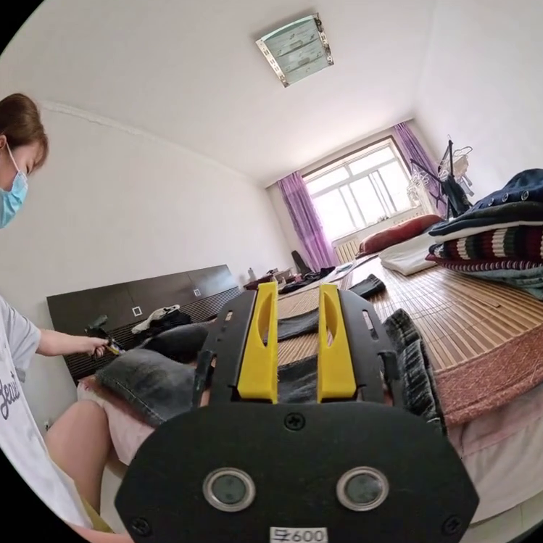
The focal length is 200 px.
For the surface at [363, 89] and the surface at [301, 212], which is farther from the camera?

The surface at [301, 212]

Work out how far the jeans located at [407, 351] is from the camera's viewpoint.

~0.18 m

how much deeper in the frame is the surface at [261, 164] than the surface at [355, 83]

~1.86 m

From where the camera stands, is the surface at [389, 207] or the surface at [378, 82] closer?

The surface at [378, 82]

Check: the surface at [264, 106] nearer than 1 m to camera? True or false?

False

